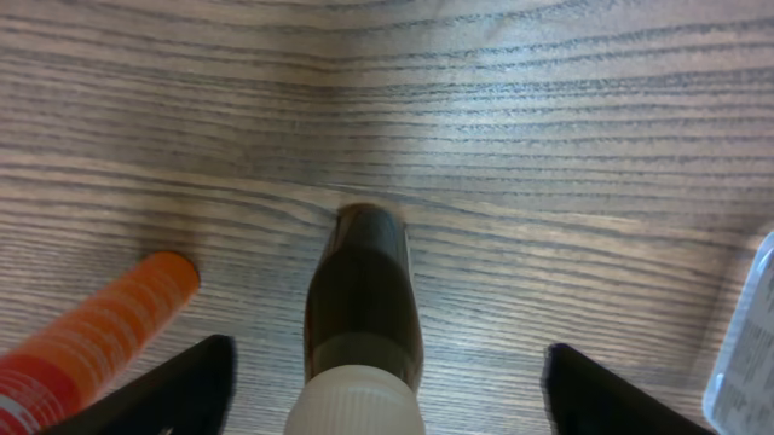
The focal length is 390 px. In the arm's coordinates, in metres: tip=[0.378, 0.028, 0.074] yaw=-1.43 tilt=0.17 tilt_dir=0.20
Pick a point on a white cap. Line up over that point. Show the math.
White cap: pixel (356, 406)
Going straight down, the gripper lands at: (385, 357)
Offset right in the image ~ -0.005 m
Offset up in the image ~ 0.006 m, ignoring height (the point only appears below the landing spot because of the viewpoint)
Image right, in the arm's axes = (cos(yaw), sin(yaw)) = (cos(-1.43), sin(-1.43)) = (0.140, -0.990)
Image up, in the arm's axes = (-sin(yaw), cos(yaw)) = (0.990, 0.140)
Move = offset right * image right + offset up * image up = -0.005 * (0.140, -0.990) + 0.006 * (0.990, 0.140) = (0.005, 0.006) m
Target = tip + move = (0.378, 0.028) + (0.005, 0.006) = (0.383, 0.034) m
Distance to move = sqrt(0.005**2 + 0.006**2) = 0.008 m
Lined up before moving (within 0.02 m)? 0.008 < 0.02, so yes
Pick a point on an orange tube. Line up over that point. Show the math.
Orange tube: pixel (91, 344)
Going straight down, the gripper lands at: (385, 357)
Offset right in the image ~ -0.093 m
Offset up in the image ~ -0.014 m, ignoring height (the point only appears above the landing spot because of the viewpoint)
Image right, in the arm's axes = (cos(yaw), sin(yaw)) = (cos(-1.43), sin(-1.43)) = (0.140, -0.990)
Image up, in the arm's axes = (-sin(yaw), cos(yaw)) = (0.990, 0.140)
Move = offset right * image right + offset up * image up = -0.093 * (0.140, -0.990) + (-0.014) * (0.990, 0.140) = (-0.027, 0.090) m
Target = tip + move = (0.378, 0.028) + (-0.027, 0.090) = (0.351, 0.118) m
Distance to move = sqrt((-0.027)**2 + 0.090**2) = 0.094 m
Lined up before moving (within 0.02 m)? 0.094 >= 0.02, so no
